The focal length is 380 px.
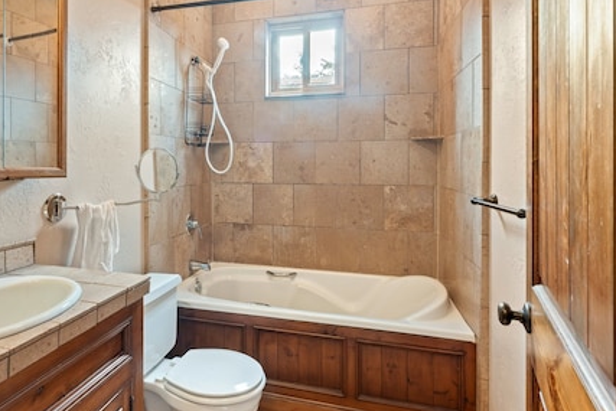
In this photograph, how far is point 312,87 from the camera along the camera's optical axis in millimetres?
2976

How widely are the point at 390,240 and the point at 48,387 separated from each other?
2407 millimetres

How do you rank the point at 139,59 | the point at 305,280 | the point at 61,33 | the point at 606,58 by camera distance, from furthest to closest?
the point at 305,280 > the point at 139,59 > the point at 61,33 > the point at 606,58

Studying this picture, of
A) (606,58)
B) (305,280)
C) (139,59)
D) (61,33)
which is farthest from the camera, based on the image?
(305,280)

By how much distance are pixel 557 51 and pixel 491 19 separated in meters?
1.32

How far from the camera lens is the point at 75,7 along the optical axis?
4.82 feet

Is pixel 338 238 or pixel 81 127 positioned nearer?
pixel 81 127

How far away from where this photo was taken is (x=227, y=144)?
9.94ft

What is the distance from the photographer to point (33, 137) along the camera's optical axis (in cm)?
129

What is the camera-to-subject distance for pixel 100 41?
1.65 metres

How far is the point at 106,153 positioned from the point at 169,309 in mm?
842

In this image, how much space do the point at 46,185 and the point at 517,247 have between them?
6.00 ft

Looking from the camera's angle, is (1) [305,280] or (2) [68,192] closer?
(2) [68,192]

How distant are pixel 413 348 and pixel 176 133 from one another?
1899 mm

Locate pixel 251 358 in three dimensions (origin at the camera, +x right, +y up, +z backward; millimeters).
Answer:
(-310, -791, -2015)

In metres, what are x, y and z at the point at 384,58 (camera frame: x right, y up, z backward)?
(0.53, 1.08, -2.83)

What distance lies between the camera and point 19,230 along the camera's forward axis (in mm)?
1267

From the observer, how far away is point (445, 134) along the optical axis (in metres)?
2.65

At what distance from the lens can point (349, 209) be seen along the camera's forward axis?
2.97 m

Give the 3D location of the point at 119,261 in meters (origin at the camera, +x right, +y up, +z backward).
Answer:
(-0.99, -0.29, -1.86)

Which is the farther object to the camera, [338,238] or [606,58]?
[338,238]

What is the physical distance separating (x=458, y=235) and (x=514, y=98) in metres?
1.00

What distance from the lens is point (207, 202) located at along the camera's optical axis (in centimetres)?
302
